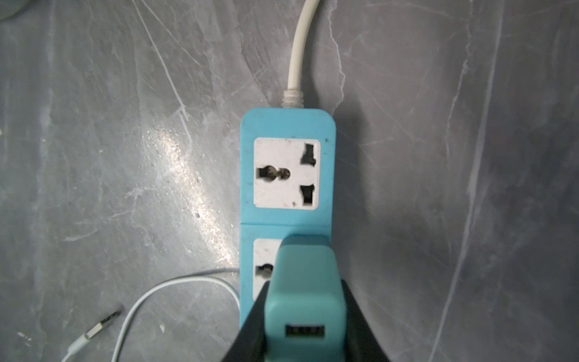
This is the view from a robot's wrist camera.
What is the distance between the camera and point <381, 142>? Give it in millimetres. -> Point <381, 142> sits about 111 millimetres away.
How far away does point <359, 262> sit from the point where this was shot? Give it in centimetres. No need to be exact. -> Looks like 12 centimetres.
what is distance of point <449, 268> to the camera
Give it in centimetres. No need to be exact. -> I'd say 12 centimetres.
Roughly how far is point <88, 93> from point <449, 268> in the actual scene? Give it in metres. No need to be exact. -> Estimated: 0.23 metres.
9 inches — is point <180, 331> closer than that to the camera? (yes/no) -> yes
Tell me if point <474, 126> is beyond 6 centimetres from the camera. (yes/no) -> yes
